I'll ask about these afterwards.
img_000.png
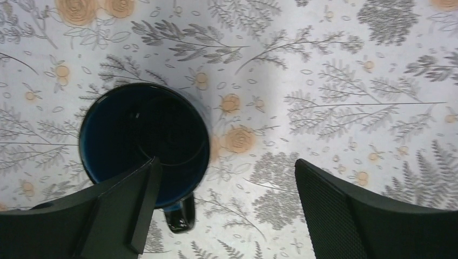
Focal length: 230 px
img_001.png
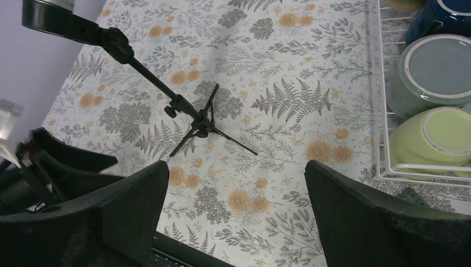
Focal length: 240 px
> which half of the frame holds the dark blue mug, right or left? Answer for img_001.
right
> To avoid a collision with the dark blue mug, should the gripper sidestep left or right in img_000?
right
